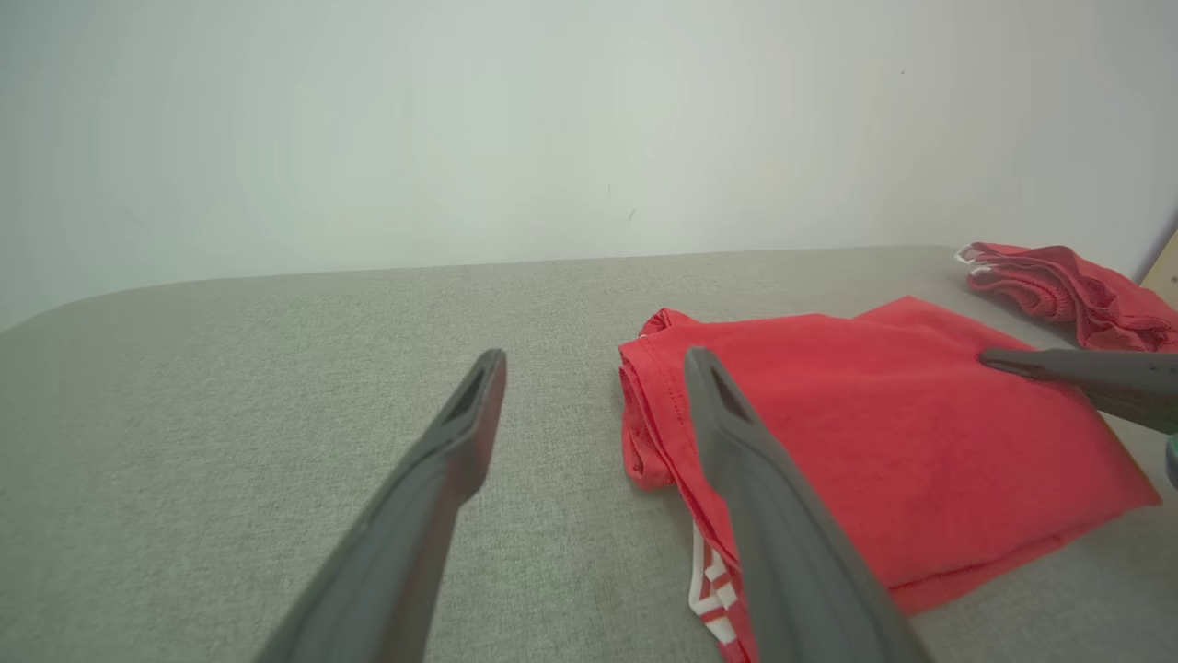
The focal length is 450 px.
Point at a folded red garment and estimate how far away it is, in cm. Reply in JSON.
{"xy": [884, 441], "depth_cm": 21.1}
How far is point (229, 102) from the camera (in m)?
0.445
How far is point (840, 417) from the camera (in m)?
0.218
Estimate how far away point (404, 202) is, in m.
0.534
